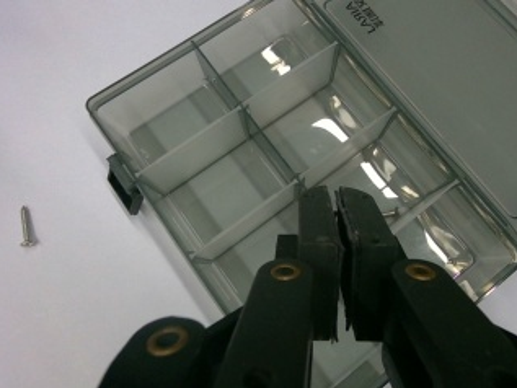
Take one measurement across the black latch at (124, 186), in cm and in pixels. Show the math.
Real size: about 3.0 cm
Opposite edges: (108, 159), (138, 209)
Size in pixels = sqrt((138 - 108)^2 + (209 - 159)^2) = 58 px
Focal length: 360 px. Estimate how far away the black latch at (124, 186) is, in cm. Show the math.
Distance = focal length * real size / size in pixels = 360 * 3.0 / 58 = 18.6 cm
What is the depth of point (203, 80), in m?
0.224
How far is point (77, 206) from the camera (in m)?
0.209
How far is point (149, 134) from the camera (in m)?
0.219
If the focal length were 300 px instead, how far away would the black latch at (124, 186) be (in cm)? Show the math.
Distance = focal length * real size / size in pixels = 300 * 3.0 / 58 = 15.5 cm
